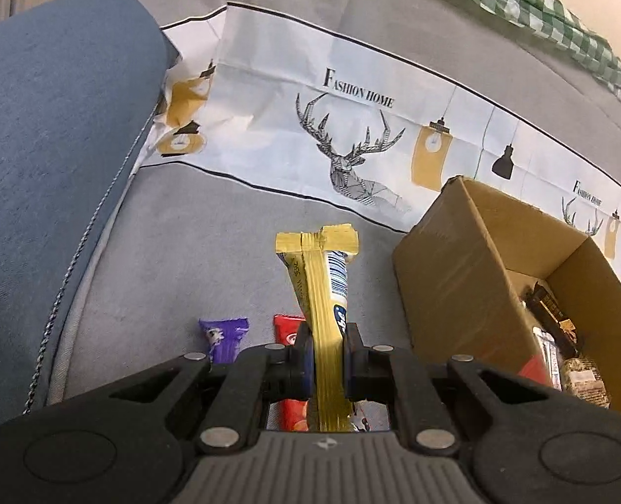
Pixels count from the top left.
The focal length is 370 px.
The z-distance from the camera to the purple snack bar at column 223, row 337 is 0.257m.
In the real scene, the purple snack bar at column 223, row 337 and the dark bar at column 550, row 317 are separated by 0.398m, point to point.
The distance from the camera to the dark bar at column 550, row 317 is 0.396m.
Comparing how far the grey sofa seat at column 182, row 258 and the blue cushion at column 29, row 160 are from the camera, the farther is the grey sofa seat.
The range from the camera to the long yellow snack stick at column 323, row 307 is 0.134m.
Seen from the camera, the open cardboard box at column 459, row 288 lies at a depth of 0.303m.
